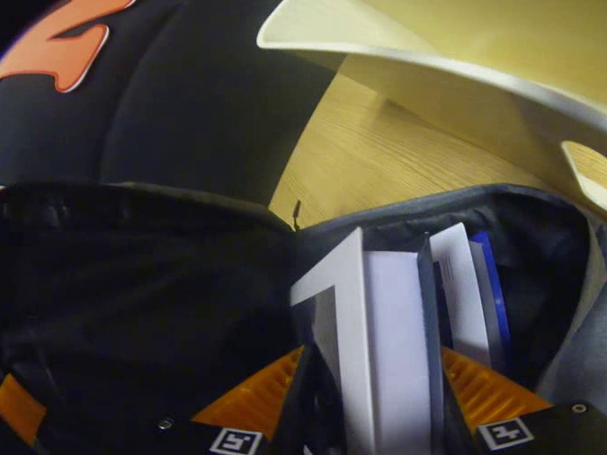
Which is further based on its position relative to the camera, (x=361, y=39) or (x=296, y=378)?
(x=361, y=39)

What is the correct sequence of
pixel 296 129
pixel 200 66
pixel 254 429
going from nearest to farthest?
pixel 254 429 < pixel 200 66 < pixel 296 129

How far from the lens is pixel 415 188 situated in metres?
0.253

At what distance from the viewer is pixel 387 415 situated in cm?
7.2

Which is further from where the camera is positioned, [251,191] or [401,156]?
[251,191]

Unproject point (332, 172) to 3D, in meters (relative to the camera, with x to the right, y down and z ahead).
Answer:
(0.037, -0.085, 0.382)

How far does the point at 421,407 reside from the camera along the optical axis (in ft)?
0.242

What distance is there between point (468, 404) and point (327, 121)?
0.440 meters

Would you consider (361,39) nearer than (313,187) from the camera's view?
Yes

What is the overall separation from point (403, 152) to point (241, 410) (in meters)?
0.282

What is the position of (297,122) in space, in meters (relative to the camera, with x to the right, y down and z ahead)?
(-0.017, -0.206, 0.472)

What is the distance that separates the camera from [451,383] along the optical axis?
77 mm

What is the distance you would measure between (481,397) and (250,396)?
0.269ft

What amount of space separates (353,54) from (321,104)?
0.393 metres

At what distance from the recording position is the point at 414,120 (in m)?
0.268

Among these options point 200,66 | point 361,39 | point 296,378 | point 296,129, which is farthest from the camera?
point 296,129

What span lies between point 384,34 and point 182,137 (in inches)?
12.98

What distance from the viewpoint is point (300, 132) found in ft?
1.586

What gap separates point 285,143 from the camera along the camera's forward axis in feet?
1.571

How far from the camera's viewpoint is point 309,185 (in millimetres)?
425

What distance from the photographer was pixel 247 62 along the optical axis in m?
0.380

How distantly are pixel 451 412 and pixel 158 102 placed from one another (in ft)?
1.560

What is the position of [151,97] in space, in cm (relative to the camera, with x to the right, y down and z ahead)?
(-23.2, -21.4, 33.6)
